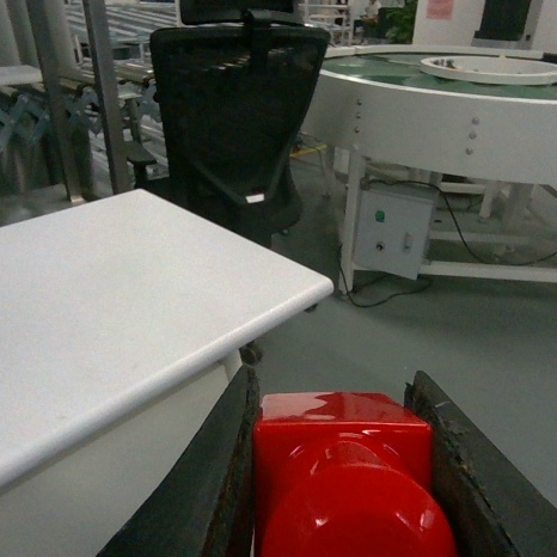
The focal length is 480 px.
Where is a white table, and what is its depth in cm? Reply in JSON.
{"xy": [72, 306], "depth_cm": 59.5}
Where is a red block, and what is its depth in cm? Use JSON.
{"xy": [347, 461], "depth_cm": 7.3}
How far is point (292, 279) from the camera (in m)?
0.650
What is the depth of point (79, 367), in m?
0.492
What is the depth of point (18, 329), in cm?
55.4
